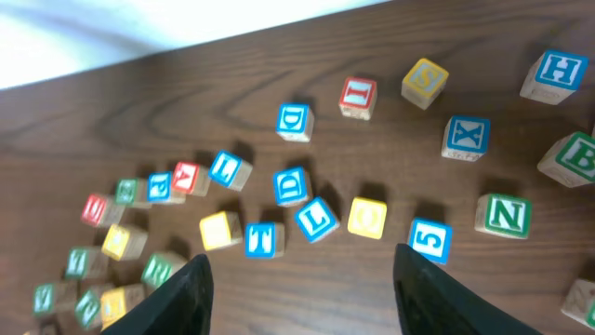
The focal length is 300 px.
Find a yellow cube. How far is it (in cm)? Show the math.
Location: (368, 209)
Edges: (363, 235), (370, 199)
Apparent span = sqrt((370 - 363)^2 + (235 - 199)^2) = 37 px
True span: about 3.2 cm
Distance = focal length * true span / apparent span = 300 * 3.2 / 37 = 25.9 cm
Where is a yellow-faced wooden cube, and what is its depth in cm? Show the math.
Location: (424, 82)
Edges: (409, 71), (438, 93)
Apparent span = sqrt((438 - 409)^2 + (93 - 71)^2) = 36 px
True span: about 3.3 cm
Distance = focal length * true span / apparent span = 300 * 3.3 / 36 = 27.5 cm
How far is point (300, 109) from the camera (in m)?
0.307
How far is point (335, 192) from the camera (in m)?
0.310
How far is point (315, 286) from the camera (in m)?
0.296
